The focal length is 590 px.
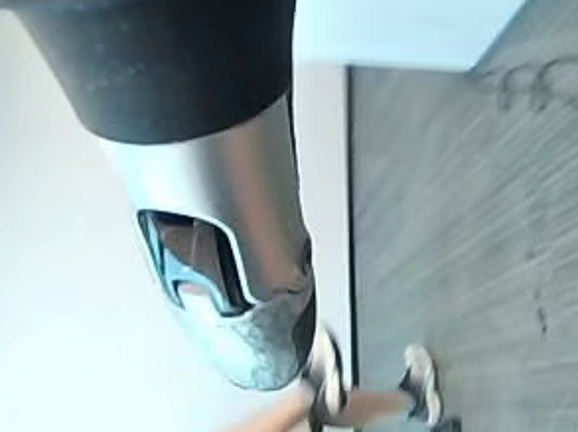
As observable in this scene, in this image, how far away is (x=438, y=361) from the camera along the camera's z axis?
2215 millimetres

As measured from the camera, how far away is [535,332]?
152.1 cm

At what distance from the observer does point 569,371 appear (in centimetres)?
137.3

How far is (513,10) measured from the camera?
1.655 meters

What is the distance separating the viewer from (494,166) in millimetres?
1763

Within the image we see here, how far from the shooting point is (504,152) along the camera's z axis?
170.1 centimetres

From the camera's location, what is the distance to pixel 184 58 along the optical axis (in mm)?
114

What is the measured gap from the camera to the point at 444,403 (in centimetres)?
213.7

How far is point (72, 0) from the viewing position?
7.1 centimetres
